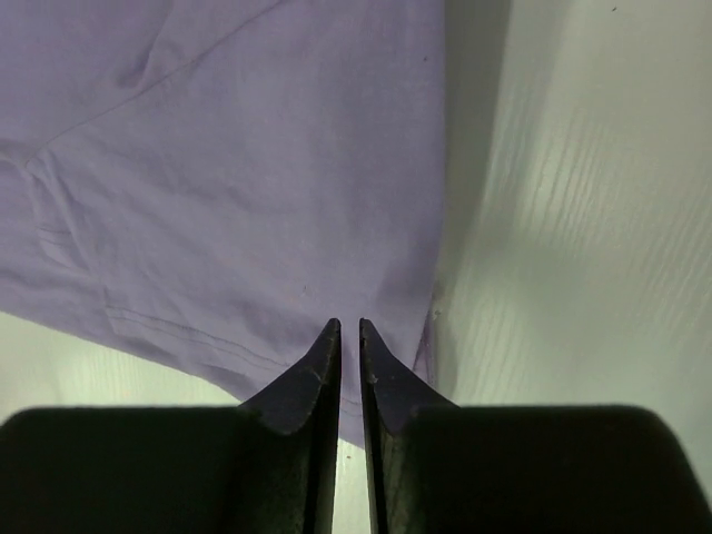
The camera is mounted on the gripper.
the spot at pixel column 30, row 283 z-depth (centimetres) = 27.8
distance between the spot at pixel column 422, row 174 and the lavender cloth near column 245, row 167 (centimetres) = 7.9
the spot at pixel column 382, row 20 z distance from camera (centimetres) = 17.6
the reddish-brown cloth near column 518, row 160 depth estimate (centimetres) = Not visible
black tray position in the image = No black tray in this image
